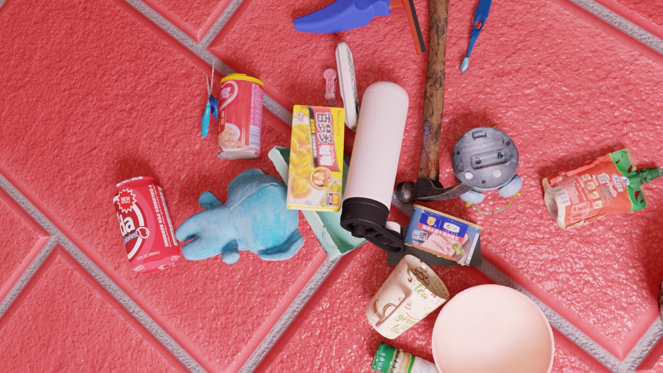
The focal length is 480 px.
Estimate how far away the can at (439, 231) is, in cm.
65.9
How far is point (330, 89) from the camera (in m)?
0.73
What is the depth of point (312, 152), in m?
0.66
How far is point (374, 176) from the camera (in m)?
0.64
